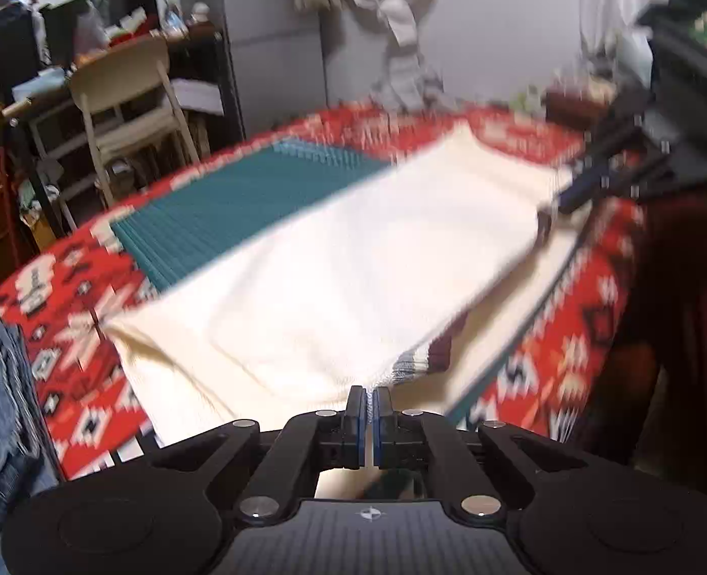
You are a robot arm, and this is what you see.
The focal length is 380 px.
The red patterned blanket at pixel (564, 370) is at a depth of 20.2 centimetres.
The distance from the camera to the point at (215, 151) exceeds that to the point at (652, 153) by 150.9 centimetres.
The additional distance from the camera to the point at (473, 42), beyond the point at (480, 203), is 86.1 centimetres.
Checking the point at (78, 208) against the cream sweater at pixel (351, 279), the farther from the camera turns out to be the point at (78, 208).
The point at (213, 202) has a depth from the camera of 40.3 centimetres.
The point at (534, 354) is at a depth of 21.3 centimetres.
